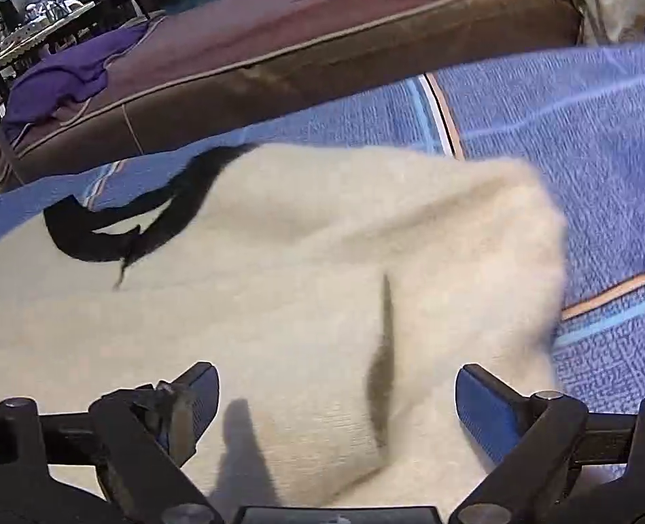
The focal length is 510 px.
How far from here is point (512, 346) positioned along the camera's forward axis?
0.569ft

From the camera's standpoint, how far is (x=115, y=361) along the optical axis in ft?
0.799

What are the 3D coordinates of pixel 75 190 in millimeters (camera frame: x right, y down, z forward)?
(-241, -68, 449)

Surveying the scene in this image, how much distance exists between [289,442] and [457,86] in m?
0.289

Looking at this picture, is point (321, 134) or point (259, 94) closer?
point (321, 134)

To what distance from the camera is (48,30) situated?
2.738 meters

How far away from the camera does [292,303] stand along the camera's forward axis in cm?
23.1

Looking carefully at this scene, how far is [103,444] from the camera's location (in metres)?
0.075

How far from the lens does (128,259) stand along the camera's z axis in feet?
1.033

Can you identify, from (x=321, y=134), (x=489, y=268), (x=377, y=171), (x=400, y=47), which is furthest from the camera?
(x=400, y=47)

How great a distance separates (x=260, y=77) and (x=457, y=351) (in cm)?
69.2

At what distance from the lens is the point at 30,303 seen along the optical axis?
0.305 m

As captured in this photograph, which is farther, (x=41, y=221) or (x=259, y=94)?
(x=259, y=94)

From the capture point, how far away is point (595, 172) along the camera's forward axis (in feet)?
0.825

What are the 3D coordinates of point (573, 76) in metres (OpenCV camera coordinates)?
(0.182, -0.135, 0.320)

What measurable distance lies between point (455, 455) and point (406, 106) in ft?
0.875

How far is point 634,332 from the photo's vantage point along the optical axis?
178 millimetres

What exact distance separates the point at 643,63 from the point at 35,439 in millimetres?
408

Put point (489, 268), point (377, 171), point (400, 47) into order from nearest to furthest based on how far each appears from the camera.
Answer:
1. point (489, 268)
2. point (377, 171)
3. point (400, 47)

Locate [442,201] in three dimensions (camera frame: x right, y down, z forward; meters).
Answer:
(0.056, -0.028, 0.232)

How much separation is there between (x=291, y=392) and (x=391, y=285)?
0.213ft

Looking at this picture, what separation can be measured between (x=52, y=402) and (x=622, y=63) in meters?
0.433
